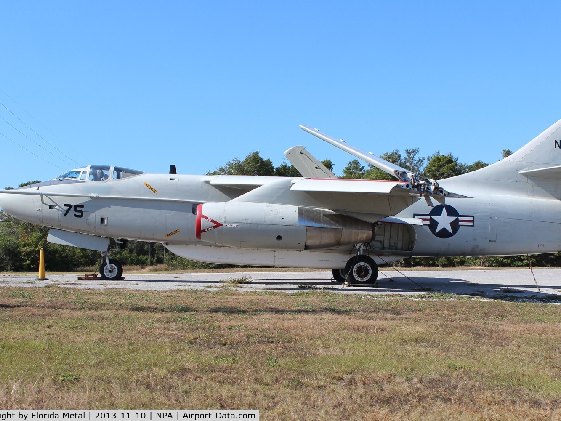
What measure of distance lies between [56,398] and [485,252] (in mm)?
14452

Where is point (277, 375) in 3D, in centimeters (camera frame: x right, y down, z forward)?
(-2, 144, 453)

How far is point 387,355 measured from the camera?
209 inches

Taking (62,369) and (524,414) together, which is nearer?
(524,414)

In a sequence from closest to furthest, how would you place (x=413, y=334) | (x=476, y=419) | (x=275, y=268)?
(x=476, y=419) < (x=413, y=334) < (x=275, y=268)

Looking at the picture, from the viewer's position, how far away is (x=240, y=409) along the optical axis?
12.2ft

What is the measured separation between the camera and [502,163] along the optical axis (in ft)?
54.0

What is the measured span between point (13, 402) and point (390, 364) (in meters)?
3.15

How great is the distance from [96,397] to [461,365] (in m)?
3.27

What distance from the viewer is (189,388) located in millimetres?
4159

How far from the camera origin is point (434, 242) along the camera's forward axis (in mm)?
15765

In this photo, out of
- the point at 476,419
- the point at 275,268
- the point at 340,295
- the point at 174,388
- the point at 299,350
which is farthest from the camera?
the point at 275,268

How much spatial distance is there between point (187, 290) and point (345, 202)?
5.13m

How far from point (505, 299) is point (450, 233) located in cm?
390

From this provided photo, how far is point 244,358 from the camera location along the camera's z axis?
202 inches

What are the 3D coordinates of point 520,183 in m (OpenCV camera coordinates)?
(7.74, -0.86, 16.15)

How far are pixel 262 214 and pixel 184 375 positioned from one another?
32.4 feet

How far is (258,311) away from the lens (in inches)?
345

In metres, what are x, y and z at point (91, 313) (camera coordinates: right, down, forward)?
(-2.82, 1.55, 7.99)

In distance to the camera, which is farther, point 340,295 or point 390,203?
point 390,203

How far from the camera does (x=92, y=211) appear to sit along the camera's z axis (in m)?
16.4

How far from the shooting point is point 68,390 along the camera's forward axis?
13.3 ft

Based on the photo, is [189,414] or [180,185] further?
[180,185]
